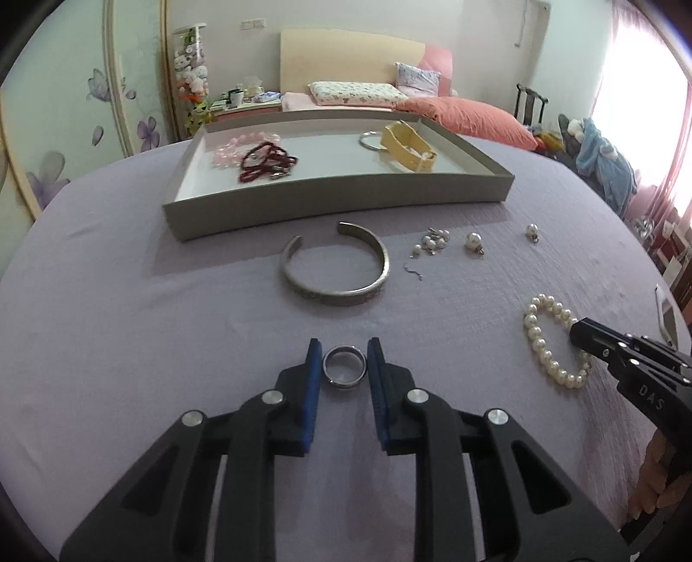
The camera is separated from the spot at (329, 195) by 0.187 metres.
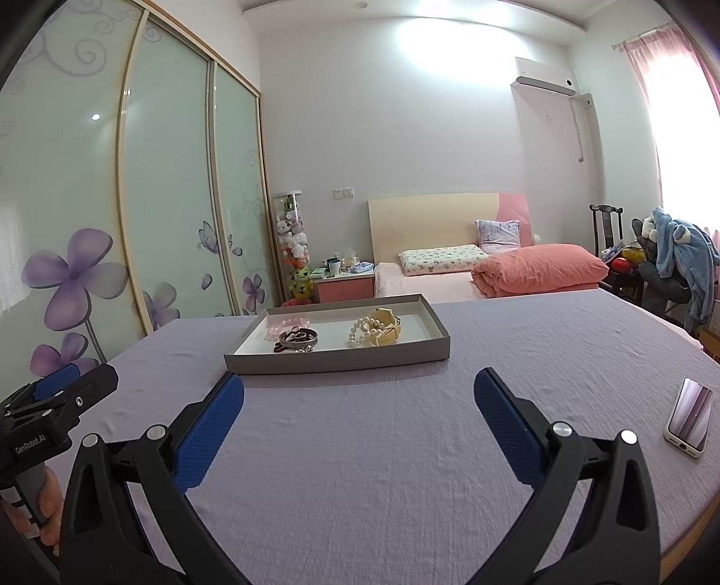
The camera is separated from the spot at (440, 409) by 0.273 metres.
